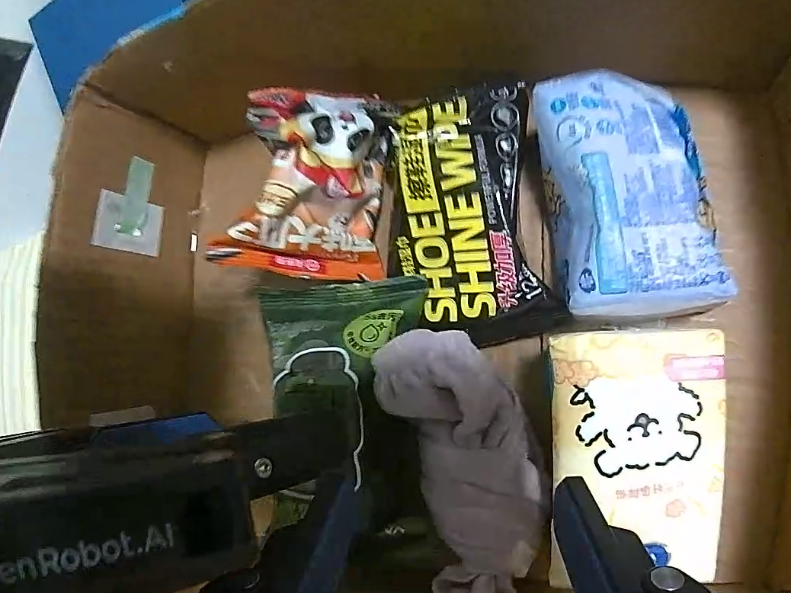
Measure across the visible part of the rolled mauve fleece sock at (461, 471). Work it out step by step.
Actual size ≈ 4.5 cm
Edges: (420, 484), (529, 452)
Apparent size = √((529 − 420)² + (484 − 452)²) = 114 px
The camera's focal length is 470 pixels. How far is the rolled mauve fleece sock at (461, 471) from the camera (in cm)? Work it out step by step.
Depth = focal length × actual size / apparent size = 470 × 4.5 / 114 = 18.6 cm
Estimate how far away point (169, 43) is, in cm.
14.4
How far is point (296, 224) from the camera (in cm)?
18.8
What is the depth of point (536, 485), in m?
0.178
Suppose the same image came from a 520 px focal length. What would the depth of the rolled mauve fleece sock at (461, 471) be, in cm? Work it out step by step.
Depth = focal length × actual size / apparent size = 520 × 4.5 / 114 = 20.5 cm
